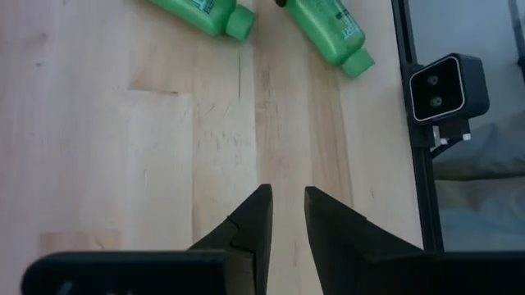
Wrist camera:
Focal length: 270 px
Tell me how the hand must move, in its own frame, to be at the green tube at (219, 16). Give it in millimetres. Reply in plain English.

Head 43 mm to the left, 80 mm up and 111 mm forward.

